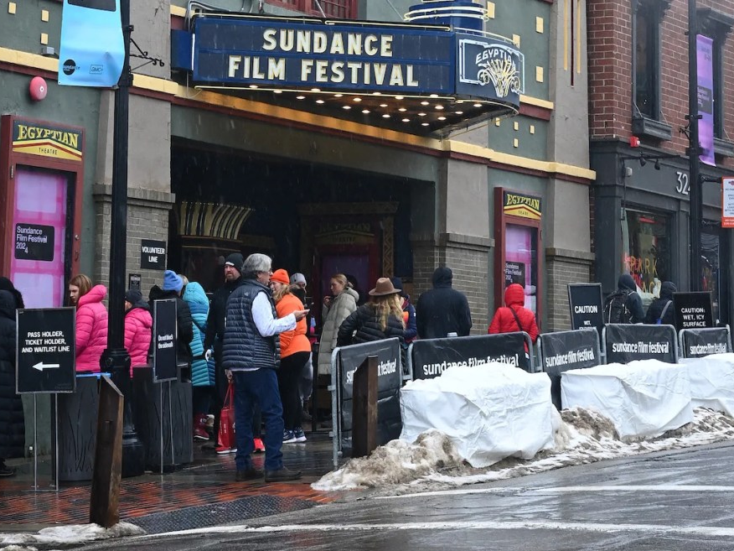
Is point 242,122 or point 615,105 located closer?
point 242,122

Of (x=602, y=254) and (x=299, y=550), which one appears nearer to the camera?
(x=299, y=550)

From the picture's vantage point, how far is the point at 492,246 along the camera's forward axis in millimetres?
21530

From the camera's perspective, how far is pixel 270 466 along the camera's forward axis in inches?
466

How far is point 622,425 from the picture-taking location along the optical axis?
559 inches

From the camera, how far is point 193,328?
14889 mm

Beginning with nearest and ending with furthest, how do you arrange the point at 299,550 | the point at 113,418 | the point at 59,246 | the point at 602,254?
the point at 299,550, the point at 113,418, the point at 59,246, the point at 602,254

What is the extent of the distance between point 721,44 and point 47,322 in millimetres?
19786

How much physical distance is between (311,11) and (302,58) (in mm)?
2546

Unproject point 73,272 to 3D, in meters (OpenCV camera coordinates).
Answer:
(-3.29, -0.04, 14.95)

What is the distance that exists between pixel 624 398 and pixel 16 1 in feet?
25.6

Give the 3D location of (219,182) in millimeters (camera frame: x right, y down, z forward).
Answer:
(-2234, -1405, 20174)

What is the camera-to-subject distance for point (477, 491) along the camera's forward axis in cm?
1070

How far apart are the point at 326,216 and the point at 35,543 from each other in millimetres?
13288

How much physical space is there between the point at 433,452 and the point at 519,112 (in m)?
11.4

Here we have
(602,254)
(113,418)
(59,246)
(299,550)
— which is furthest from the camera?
(602,254)

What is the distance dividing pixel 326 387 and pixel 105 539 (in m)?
8.94

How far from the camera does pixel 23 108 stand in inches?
569

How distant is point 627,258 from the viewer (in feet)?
80.2

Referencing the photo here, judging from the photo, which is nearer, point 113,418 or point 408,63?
point 113,418

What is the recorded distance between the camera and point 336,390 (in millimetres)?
11935

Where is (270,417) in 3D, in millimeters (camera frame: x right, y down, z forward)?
(-853, 1248, 11771)

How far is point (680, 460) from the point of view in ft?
41.4
